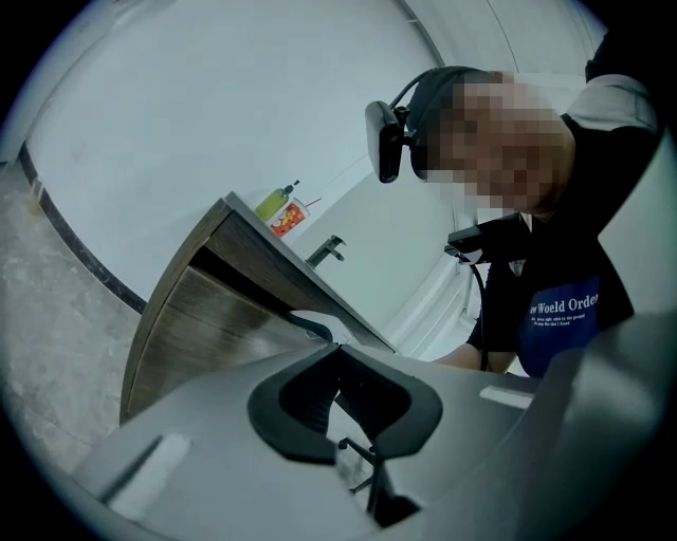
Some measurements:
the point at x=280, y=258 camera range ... 0.2m
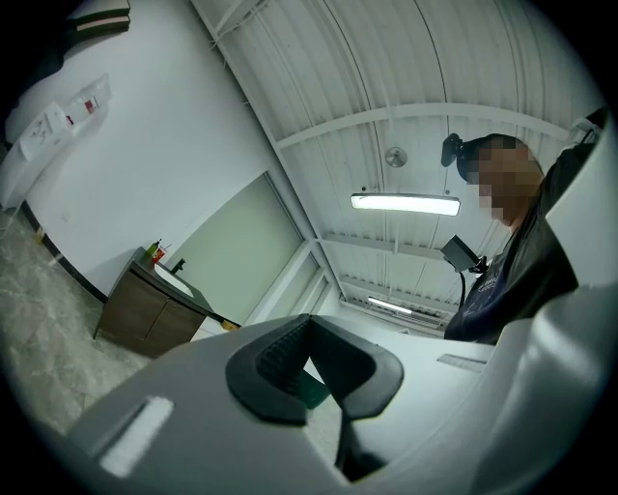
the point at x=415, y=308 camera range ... 3.5m
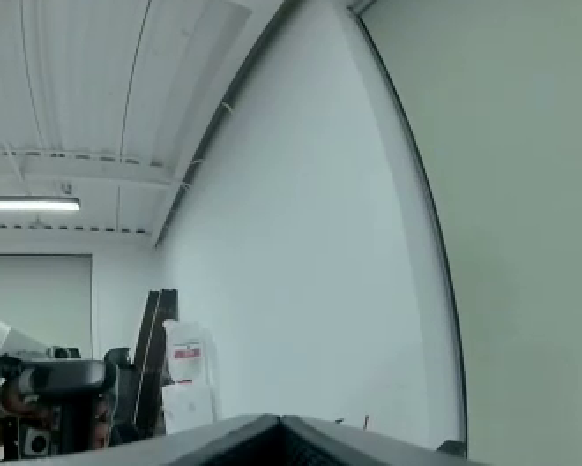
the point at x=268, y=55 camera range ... 1.4m
